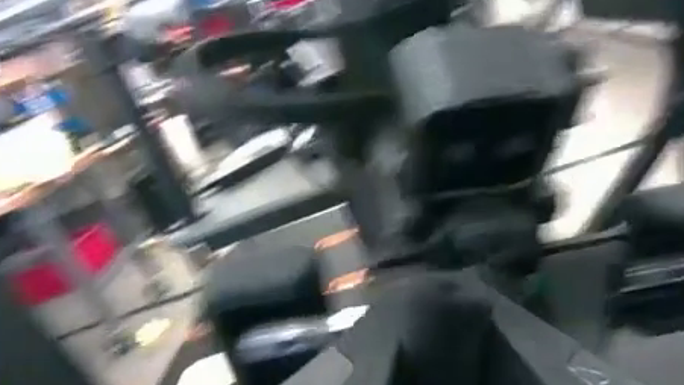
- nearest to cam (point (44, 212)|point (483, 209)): point (483, 209)
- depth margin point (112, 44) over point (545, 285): 782 mm
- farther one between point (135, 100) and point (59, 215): point (59, 215)
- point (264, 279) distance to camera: 151 mm
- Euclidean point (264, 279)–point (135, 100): 922 mm
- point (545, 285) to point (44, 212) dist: 3031 mm
